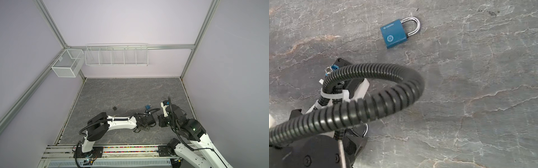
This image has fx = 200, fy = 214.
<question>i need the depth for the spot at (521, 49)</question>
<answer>approx. 33.9 cm</answer>
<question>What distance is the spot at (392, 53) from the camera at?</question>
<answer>approx. 35.2 cm</answer>
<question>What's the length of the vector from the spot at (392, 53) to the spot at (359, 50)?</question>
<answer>approx. 6.1 cm</answer>
